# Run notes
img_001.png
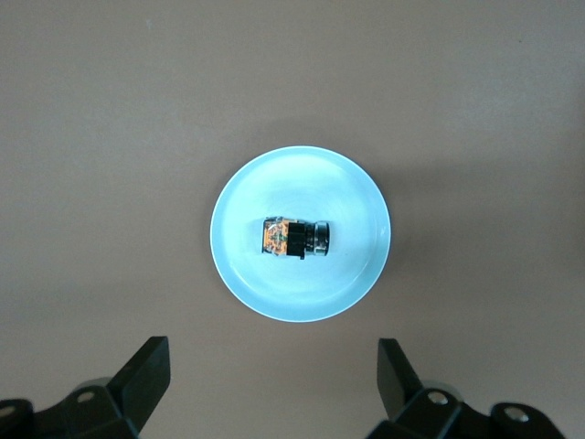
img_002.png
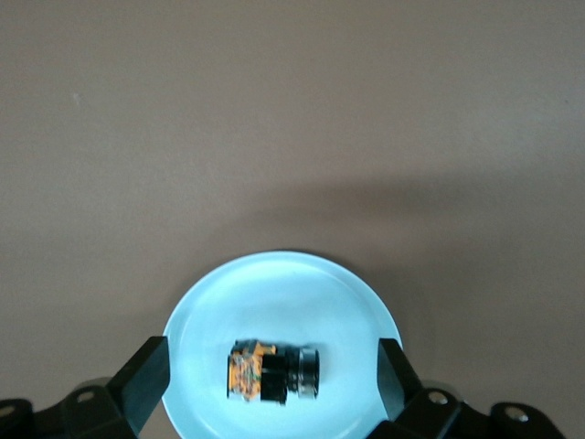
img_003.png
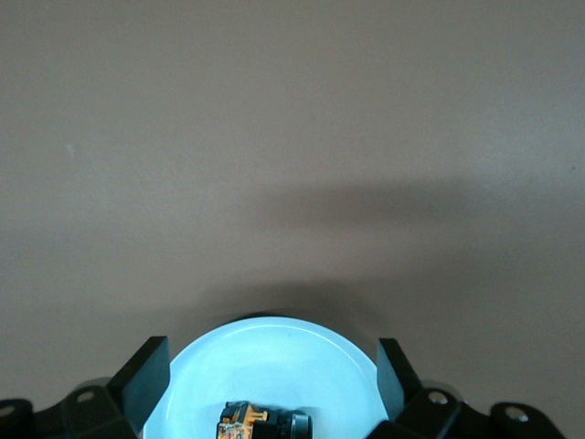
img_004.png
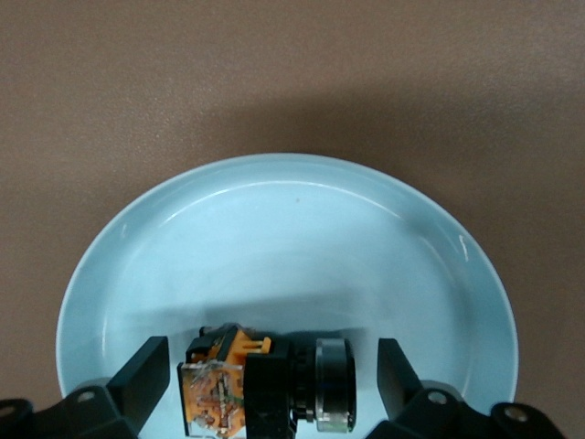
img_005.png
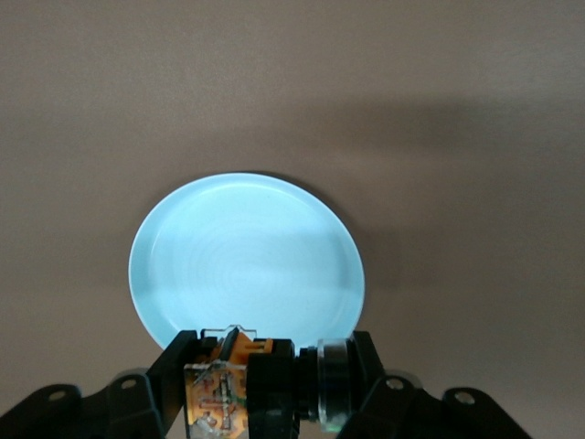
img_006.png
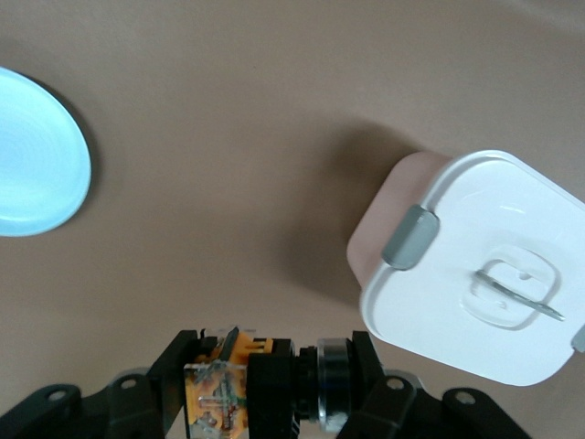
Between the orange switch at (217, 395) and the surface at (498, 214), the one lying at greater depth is the surface at (498, 214).
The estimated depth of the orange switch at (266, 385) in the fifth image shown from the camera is 13 cm.
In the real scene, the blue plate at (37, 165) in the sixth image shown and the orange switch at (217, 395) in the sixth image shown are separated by 40 cm, point to point.
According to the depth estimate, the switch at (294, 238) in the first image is 35 cm from the camera.
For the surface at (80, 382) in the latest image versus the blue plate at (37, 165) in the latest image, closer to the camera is the blue plate at (37, 165) in the latest image.
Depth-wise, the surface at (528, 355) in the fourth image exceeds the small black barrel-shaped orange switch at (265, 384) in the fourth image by 3 cm.
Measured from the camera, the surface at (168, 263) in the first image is 39 cm away.
